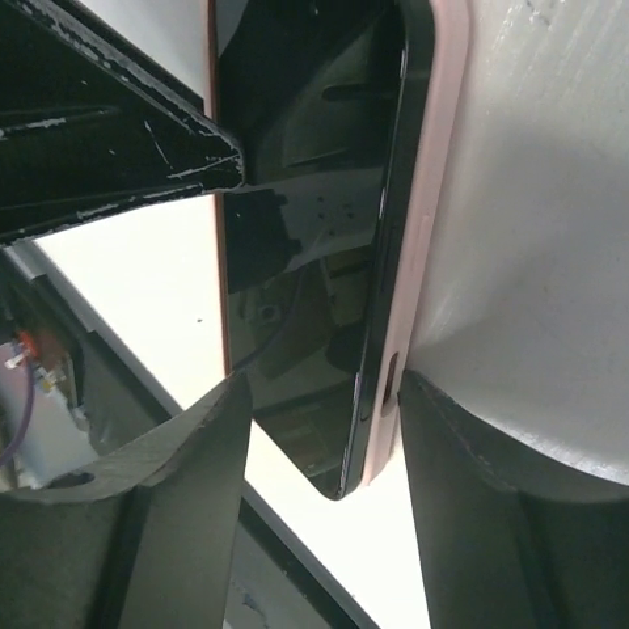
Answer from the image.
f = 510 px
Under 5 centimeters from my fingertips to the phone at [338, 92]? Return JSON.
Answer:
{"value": false}
